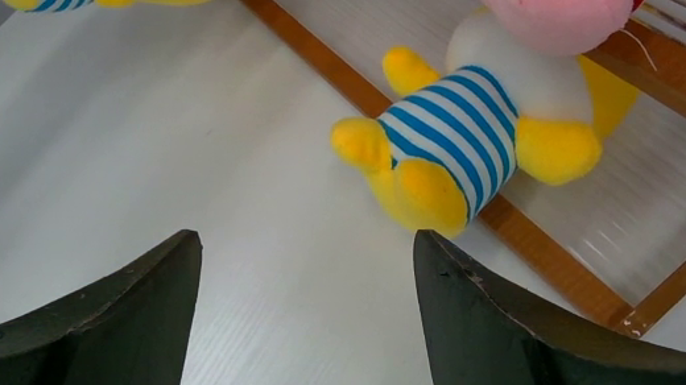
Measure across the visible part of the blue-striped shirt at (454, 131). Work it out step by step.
Real span ≈ 6.9 cm
Edge pixels: (414, 94), (507, 180)
Apparent span = √((507 − 414)² + (180 − 94)²) = 127 px
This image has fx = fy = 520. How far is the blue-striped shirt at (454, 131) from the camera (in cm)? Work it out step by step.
Distance = focal length × real span / apparent span = 520 × 6.9 / 127 = 28.3 cm
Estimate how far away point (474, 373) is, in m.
0.096
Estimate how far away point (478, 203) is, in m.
0.268
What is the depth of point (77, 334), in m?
0.076
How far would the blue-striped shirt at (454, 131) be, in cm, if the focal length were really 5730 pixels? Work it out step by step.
Distance = focal length × real span / apparent span = 5730 × 6.9 / 127 = 311.3 cm
